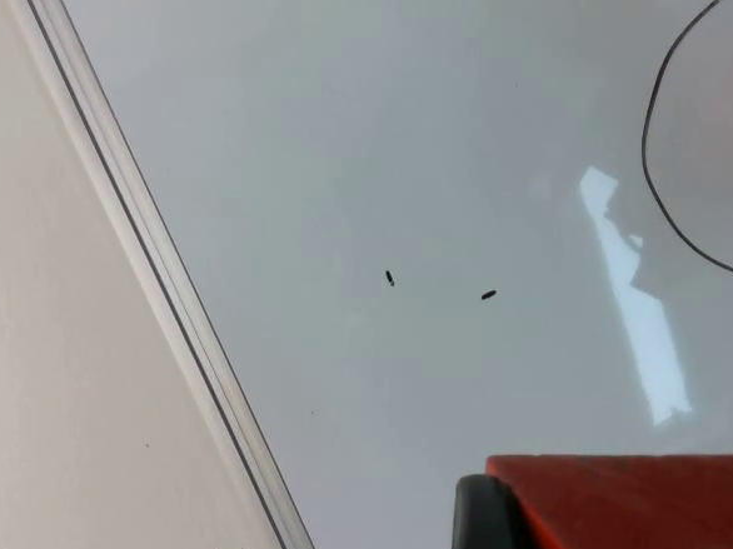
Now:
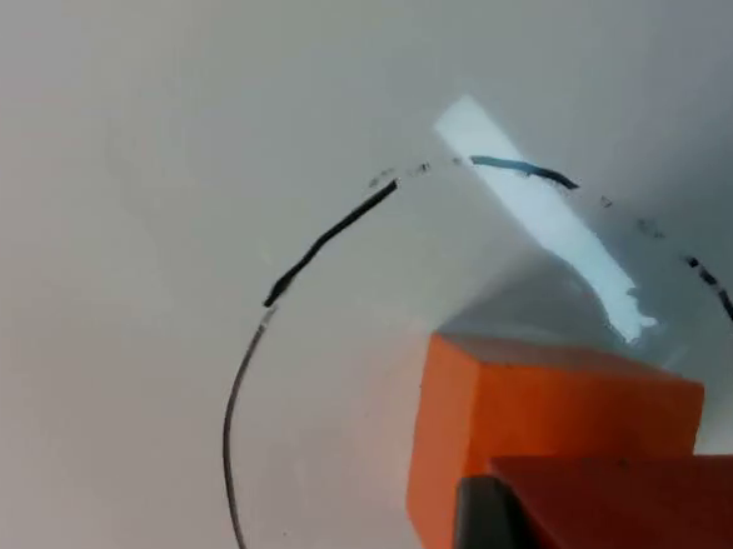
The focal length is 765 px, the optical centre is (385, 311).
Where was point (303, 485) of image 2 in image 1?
[689, 123]
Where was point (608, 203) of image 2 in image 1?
out of view
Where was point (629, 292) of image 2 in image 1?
out of view
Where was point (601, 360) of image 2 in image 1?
out of view
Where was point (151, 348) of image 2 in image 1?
out of view
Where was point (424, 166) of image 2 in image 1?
out of view
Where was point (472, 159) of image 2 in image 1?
out of view
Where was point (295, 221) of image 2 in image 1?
out of view
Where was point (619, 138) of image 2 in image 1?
out of view
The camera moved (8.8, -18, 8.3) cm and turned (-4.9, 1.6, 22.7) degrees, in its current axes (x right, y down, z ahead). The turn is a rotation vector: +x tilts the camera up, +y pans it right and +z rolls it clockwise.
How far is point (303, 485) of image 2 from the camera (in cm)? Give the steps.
Same point in image 1: (689, 123)
Lens distortion: small
With the camera's turn undone = (689, 123) rotated by (4.9, -1.6, -22.7) degrees = (563, -46)
Shift in y = -46 - 485 = -531 px
Pixels from centre = -46 - 311 = -357 px
Depth = (focal length × move down - pixels from centre × move ahead) / shift = (765 × (-18) - (-357) × 8.3) / (-531) = (-13770 - (-2963.1)) / (-531) = -10806.9 / (-531) = 20.4 cm
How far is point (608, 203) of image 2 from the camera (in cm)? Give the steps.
Same point in image 1: out of view, so can't triangulate
Depth by eye ≈ 20.9 cm
